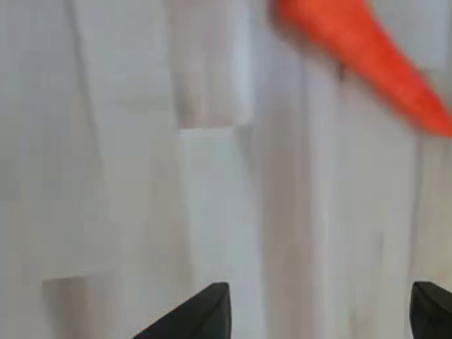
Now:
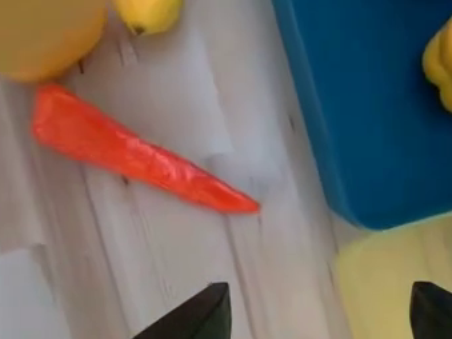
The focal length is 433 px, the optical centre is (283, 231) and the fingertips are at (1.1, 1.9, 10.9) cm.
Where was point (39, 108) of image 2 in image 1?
out of view
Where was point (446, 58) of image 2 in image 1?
out of view
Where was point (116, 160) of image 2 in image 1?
[364, 57]
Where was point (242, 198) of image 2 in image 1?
[451, 123]
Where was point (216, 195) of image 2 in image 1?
[434, 116]
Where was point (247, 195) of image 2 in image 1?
out of view
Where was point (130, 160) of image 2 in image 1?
[378, 60]
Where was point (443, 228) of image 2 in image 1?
out of view
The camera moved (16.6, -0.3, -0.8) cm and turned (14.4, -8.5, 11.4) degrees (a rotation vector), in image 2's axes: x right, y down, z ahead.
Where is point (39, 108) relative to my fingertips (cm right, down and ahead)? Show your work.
Same point in image 1: out of view, so can't triangulate
Depth ≈ 24.7 cm
Right of the camera ≈ -14.1 cm
Down from the camera ≈ -7.1 cm
Offset = (right, down, depth) − fingertips = (-14.1, -7.1, 24.7) − (1.1, 1.9, 10.9) = (-15.2, -9.0, 13.8) cm
Is that point where the fingertips would close? no
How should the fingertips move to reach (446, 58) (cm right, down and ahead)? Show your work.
Same point in image 1: out of view, so can't triangulate
Depth ≈ 26.7 cm
Right of the camera = (x − centre x) × depth ÷ focal length = (446 − 283) × 26.7 ÷ 433 = 10.1 cm
Down from the camera = (y − centre y) × depth ÷ focal length = (58 − 231) × 26.7 ÷ 433 = -10.7 cm
Offset = (right, down, depth) − fingertips = (10.1, -10.7, 26.7) − (1.1, 1.9, 10.9) = (9.0, -12.6, 15.8) cm
Is that point where the fingertips would close? no
